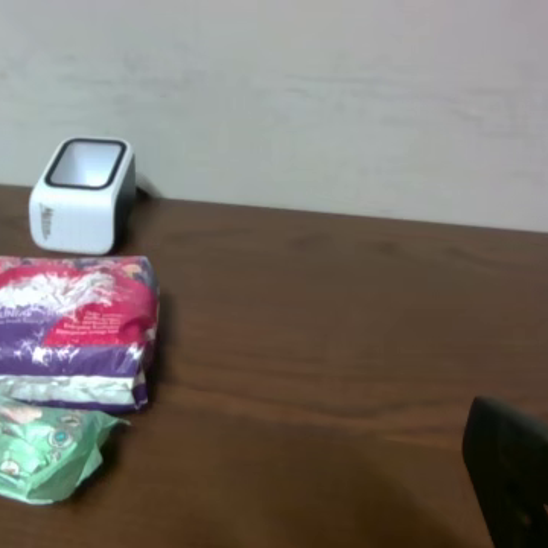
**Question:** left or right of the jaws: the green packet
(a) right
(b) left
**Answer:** b

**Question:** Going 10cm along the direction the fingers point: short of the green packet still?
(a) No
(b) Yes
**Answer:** b

